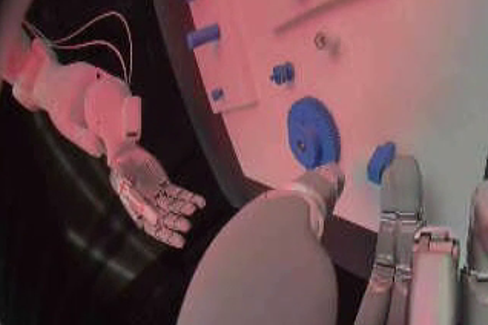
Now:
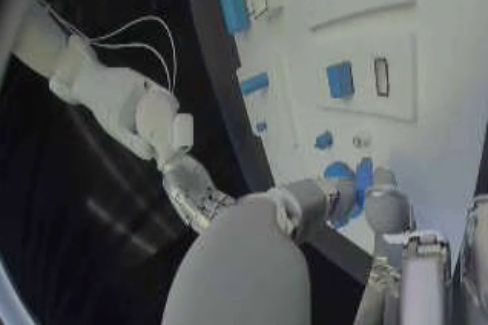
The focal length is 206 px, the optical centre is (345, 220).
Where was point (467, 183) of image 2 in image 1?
[482, 46]
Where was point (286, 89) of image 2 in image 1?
[239, 31]
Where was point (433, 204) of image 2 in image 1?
[437, 100]
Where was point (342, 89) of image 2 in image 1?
out of view
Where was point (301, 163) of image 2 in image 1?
[262, 121]
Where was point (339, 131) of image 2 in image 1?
[300, 51]
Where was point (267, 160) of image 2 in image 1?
[231, 141]
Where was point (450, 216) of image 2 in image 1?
[464, 111]
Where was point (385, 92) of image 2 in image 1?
out of view
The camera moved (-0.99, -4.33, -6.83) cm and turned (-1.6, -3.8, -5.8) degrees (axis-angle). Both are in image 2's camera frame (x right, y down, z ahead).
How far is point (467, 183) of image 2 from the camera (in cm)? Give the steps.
In image 1: (482, 46)
Lens distortion: too large to triangulate
Depth ≈ 13.9 cm
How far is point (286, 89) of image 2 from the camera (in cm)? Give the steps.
In image 1: (239, 31)
Lens distortion: too large to triangulate
Depth ≈ 24.0 cm
